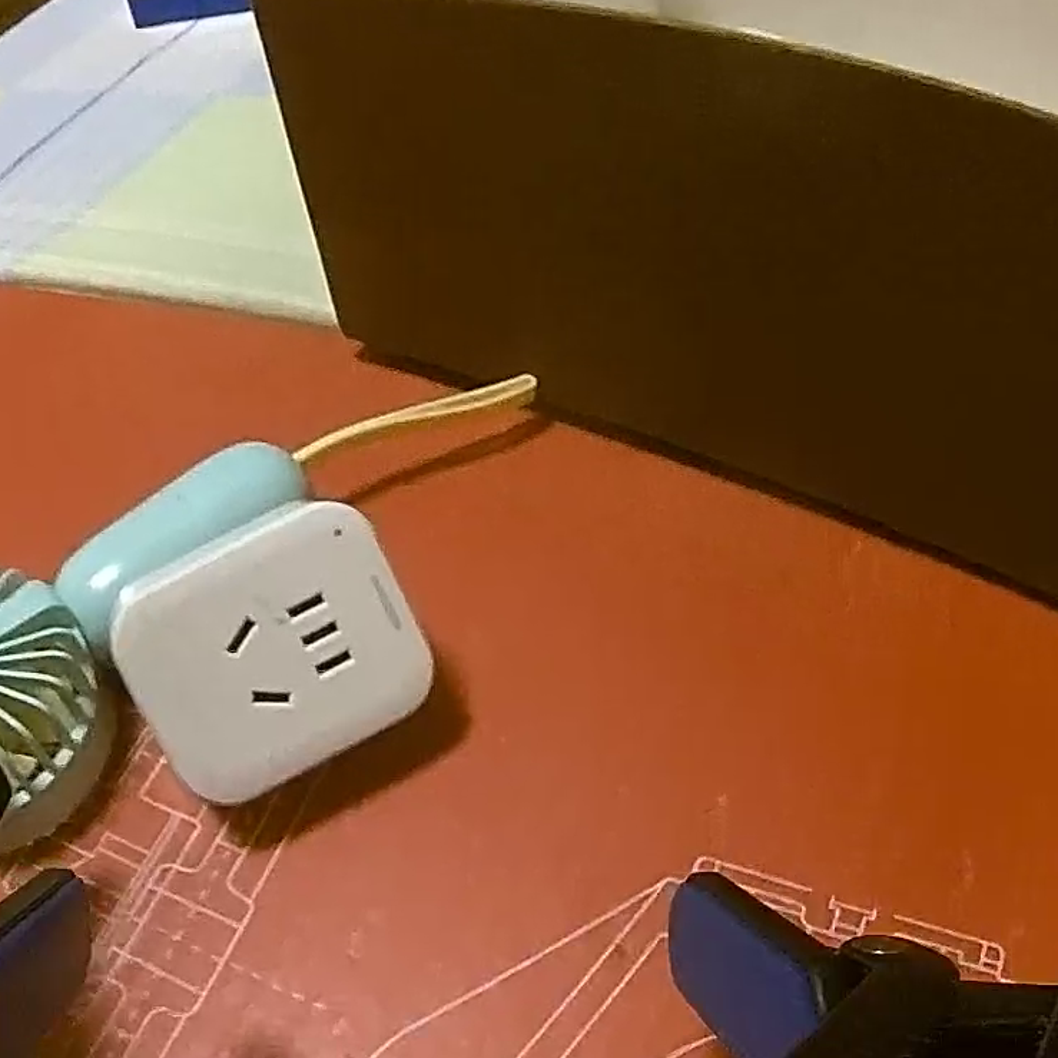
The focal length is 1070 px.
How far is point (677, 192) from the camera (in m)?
0.20
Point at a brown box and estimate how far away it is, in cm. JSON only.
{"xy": [935, 186], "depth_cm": 16.3}
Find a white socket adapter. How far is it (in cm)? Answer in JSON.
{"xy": [267, 652], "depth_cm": 20.8}
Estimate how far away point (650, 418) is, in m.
0.26
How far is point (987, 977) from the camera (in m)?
0.18
